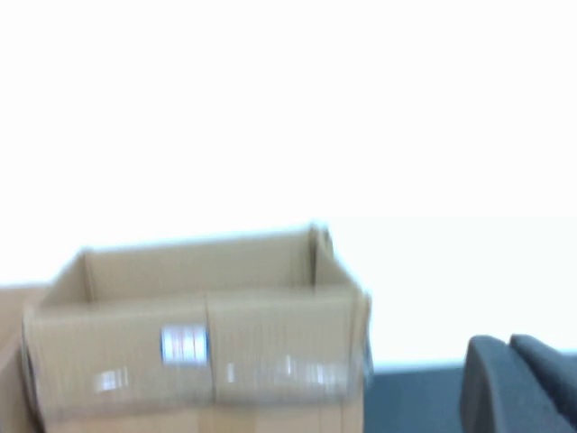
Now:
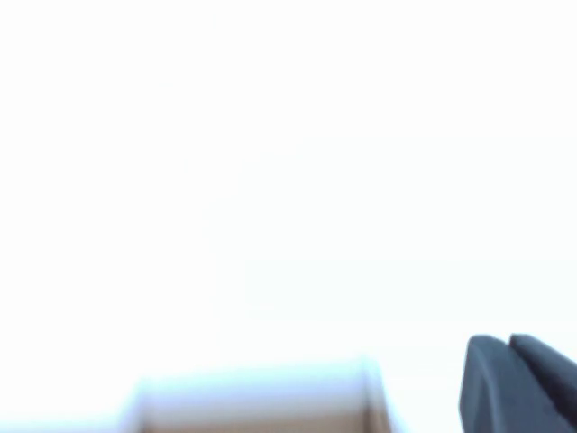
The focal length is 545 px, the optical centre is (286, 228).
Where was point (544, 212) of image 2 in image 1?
[502, 81]
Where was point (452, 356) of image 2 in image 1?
[402, 231]
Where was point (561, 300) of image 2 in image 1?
[512, 173]
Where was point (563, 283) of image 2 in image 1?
[515, 155]
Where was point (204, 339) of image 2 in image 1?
[151, 222]
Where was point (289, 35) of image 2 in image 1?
out of view
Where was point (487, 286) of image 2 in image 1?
[440, 160]
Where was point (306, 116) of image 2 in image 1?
out of view
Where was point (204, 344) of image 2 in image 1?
[151, 227]
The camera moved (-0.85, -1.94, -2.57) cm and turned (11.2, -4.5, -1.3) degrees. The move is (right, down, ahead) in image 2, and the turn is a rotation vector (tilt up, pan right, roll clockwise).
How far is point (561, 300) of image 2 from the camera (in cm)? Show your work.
Same point in image 1: (512, 173)
Lens distortion: small
With the camera's turn undone = (512, 173) rotated by (-11.2, 4.5, 1.3) degrees = (564, 286)
Shift in y = 286 - 300 = -14 px
Pixels from centre = 286 - 228 = 58 px
Depth = (focal length × move down - pixels from centre × move ahead) / shift = (545 × (-1.94) - 58 × (-2.57)) / (-14) = (-1057.3 - (-149.06)) / (-14) = -908.24 / (-14) = 64.9 cm
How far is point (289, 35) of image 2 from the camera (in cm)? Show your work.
Same point in image 1: out of view, so can't triangulate
Estimated depth ≈ 61.1 cm
